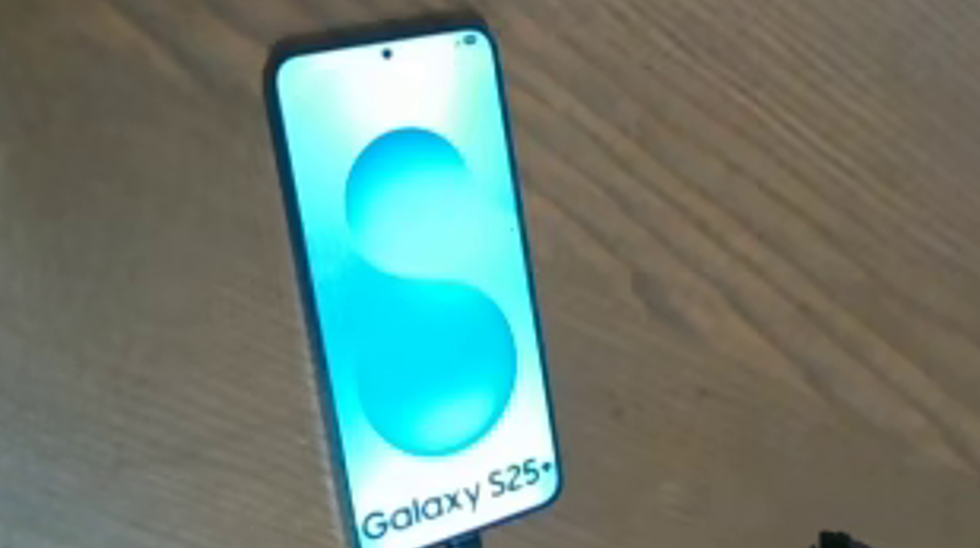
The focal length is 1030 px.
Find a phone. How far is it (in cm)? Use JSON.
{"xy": [385, 93], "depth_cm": 30.5}
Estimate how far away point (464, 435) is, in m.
0.32
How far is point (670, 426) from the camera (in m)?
0.36
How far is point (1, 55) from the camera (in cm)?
26.9
